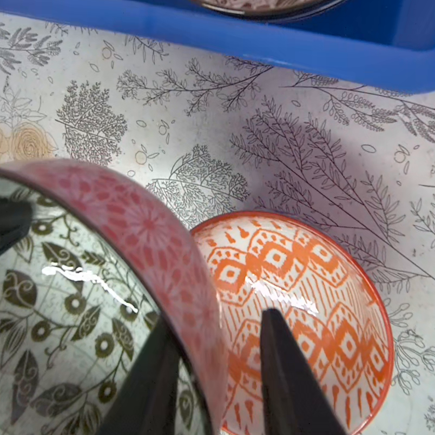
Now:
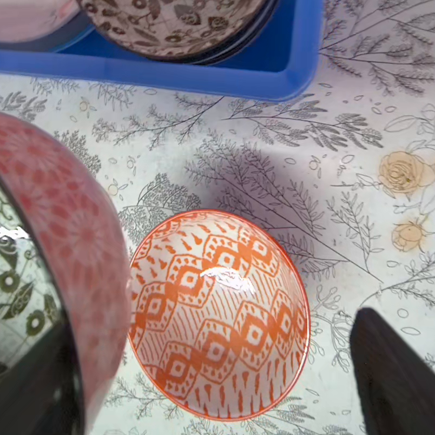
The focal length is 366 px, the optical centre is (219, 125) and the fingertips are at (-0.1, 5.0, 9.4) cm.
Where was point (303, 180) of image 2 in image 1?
[383, 174]
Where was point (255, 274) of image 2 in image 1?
[311, 279]
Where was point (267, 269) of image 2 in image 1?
[328, 277]
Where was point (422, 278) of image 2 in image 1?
out of view
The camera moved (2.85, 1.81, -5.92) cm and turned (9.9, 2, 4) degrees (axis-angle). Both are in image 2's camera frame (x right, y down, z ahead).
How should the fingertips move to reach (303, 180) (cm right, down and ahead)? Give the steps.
Match in image 1: (383, 174)
Lens distortion: small
Corrected for the turn = (383, 174) rotated by (-9.9, -2, -4) degrees = (379, 228)
Disparity in x = 379 - 303 = 76 px
Pixels from centre = 379 - 219 = 160 px
Depth = (focal length * move right - pixels from centre * move ahead) / disparity = (366 * 2.85 - 160 * (-5.92)) / 76 = (1043.1 - (-947.2)) / 76 = 1990.3 / 76 = 26.2 cm
Right of the camera ≈ 6.0 cm
Down from the camera ≈ 3.7 cm
From the fingertips = (right, down, depth) - fingertips = (6.0, 3.7, 26.2) - (-0.1, 5.0, 9.4) = (6.1, -1.3, 16.8) cm
Between the fingers? no
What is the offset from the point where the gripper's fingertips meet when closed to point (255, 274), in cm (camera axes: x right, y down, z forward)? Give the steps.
Match in image 1: (311, 279)
Lens distortion: small
Corrected for the turn = (311, 279) rotated by (-9.9, -2, -4) degrees = (319, 351)
Disparity in y = 351 - 274 = 77 px
Pixels from centre = 351 - 125 = 226 px
Depth = (focal length * move down - pixels from centre * move ahead) / disparity = (366 * 1.81 - 226 * (-5.92)) / 77 = (662.46 - (-1337.92)) / 77 = 2000.38 / 77 = 26.0 cm
Right of the camera ≈ 2.6 cm
Down from the camera ≈ 9.9 cm
From the fingertips = (right, down, depth) - fingertips = (2.6, 9.9, 26.0) - (-0.1, 5.0, 9.4) = (2.7, 4.9, 16.6) cm
Between the fingers? no
